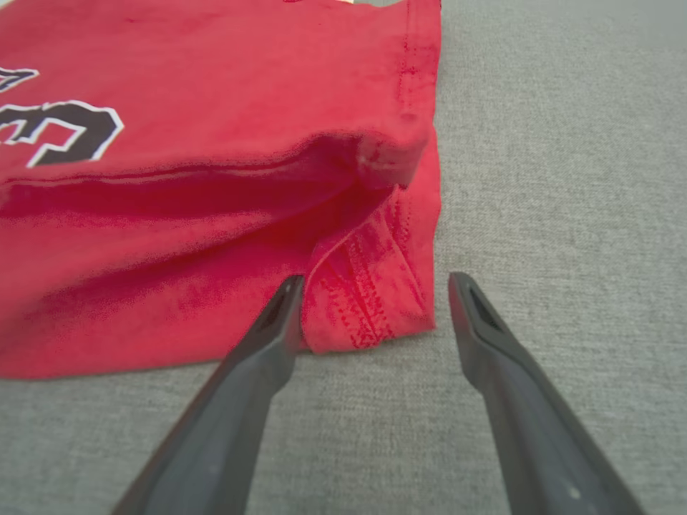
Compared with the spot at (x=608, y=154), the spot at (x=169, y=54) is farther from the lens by 4.6 cm.
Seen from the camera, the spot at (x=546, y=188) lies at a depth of 14.0 cm.
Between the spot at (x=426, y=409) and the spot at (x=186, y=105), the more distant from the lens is the spot at (x=186, y=105).
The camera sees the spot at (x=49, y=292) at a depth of 11.6 cm.
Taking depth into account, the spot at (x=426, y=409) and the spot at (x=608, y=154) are 14.1 cm apart.
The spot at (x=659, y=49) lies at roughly 21.4 cm from the camera.
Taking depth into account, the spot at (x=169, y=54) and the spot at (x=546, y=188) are 20.6 cm apart.
